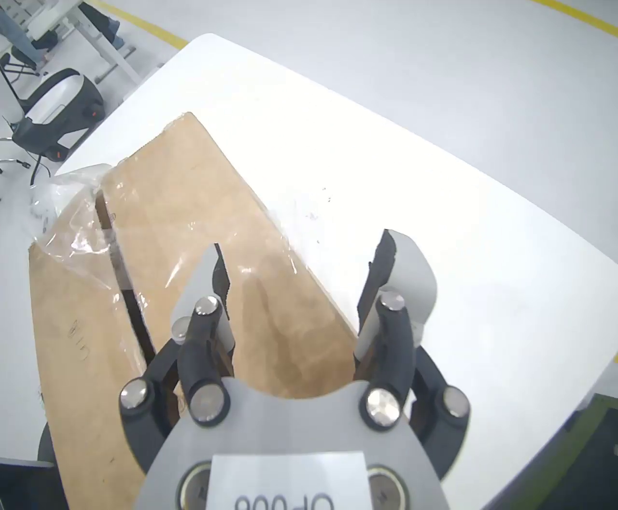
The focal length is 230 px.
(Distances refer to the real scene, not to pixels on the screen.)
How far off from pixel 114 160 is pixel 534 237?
76.7cm

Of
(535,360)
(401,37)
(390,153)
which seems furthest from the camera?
(401,37)

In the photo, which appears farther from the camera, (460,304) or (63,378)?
(460,304)

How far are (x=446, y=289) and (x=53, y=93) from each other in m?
2.444

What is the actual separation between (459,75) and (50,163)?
9.140ft

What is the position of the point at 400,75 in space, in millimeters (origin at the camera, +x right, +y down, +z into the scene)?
(522, -875, 1108)

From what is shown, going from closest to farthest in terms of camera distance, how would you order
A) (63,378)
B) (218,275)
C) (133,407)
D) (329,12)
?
(133,407)
(218,275)
(63,378)
(329,12)

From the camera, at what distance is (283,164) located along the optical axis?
379 millimetres

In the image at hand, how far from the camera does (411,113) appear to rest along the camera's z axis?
1.035m

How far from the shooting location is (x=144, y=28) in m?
1.959

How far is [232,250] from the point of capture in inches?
6.44

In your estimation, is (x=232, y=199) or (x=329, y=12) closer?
(x=232, y=199)

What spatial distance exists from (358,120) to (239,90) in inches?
10.66

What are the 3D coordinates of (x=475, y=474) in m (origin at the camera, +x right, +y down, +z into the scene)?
(0.177, 0.223, 0.203)

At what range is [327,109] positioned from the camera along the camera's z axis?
38.4 cm

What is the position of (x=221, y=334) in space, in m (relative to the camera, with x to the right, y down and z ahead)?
(-0.027, 0.031, 0.083)

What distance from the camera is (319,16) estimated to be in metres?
1.398

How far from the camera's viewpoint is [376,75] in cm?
114.8

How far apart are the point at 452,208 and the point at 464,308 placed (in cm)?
12.2

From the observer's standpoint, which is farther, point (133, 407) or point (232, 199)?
point (232, 199)

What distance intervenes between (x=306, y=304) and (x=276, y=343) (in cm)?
2.9

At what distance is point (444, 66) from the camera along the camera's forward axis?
1054mm

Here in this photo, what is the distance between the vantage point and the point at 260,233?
161mm
